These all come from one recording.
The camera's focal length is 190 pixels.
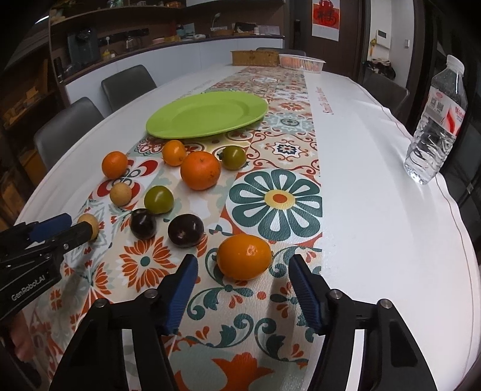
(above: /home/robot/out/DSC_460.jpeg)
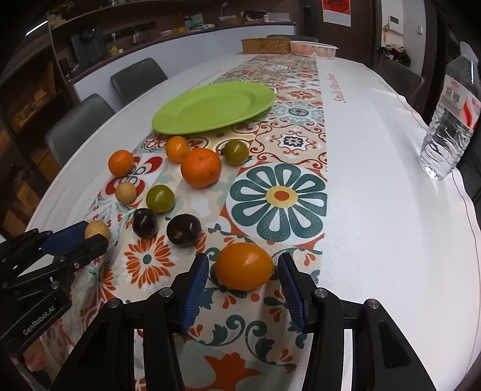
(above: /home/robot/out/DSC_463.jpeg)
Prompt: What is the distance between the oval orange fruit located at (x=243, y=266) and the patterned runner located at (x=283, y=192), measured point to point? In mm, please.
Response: 85

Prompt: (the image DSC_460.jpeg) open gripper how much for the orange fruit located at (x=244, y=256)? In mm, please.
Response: 36

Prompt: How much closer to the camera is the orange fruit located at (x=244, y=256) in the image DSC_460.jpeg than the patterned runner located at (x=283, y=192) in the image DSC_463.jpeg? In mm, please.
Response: 55

